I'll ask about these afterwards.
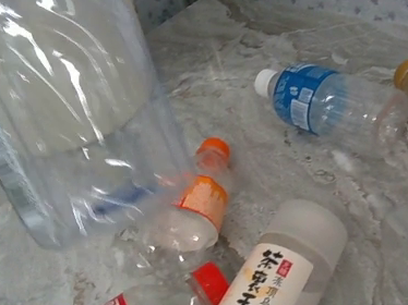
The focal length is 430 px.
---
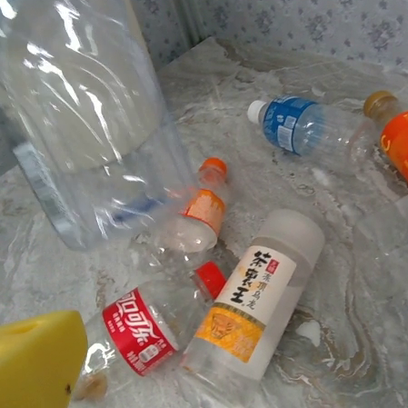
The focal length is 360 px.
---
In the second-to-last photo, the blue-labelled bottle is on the right.
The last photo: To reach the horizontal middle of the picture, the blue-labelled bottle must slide left.
